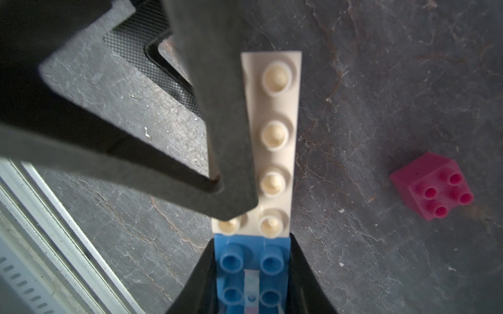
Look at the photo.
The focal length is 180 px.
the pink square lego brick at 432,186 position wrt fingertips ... 122 mm right; 16 mm up; 33 mm forward
